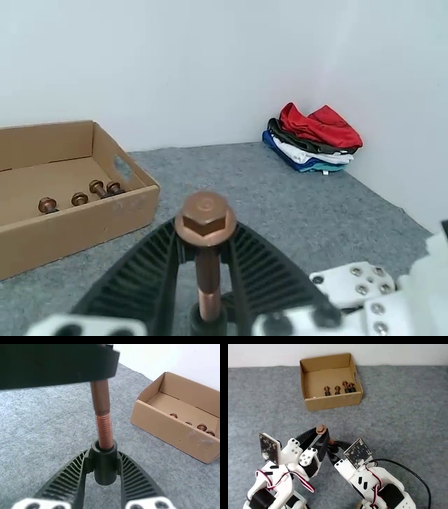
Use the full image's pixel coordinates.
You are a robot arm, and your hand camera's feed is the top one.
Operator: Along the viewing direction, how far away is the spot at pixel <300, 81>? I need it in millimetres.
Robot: 748 millimetres or so.
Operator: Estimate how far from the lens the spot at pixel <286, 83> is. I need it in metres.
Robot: Its depth is about 0.726 metres.
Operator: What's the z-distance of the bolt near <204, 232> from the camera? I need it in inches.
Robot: Approximately 4.5 inches.
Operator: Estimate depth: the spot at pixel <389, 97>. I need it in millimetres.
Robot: It's about 662 millimetres away.
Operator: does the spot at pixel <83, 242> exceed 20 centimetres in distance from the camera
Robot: Yes.
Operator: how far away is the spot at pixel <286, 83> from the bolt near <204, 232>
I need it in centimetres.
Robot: Roughly 66.8 centimetres in a straight line.
